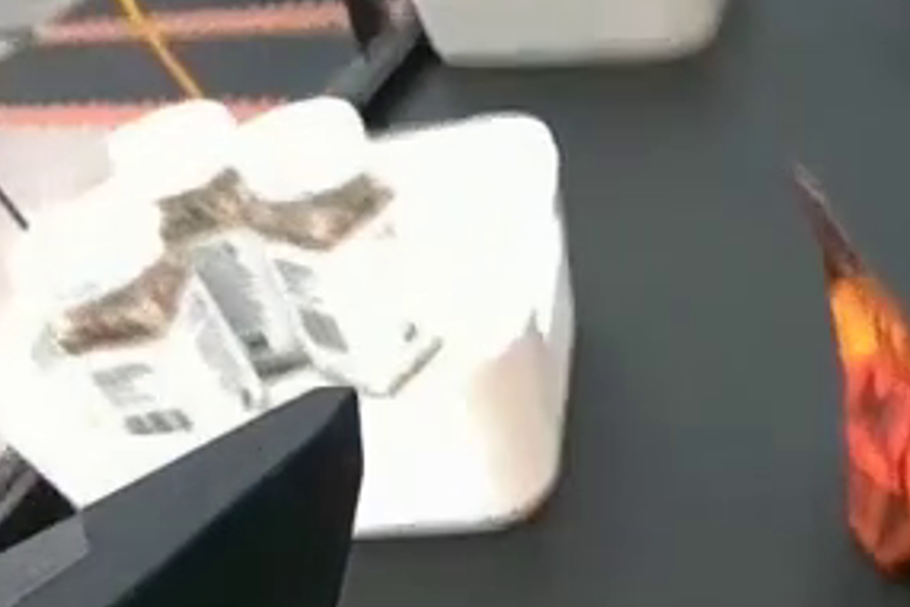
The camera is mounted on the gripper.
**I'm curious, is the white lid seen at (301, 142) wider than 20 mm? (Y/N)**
Y

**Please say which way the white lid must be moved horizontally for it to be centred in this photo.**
Right

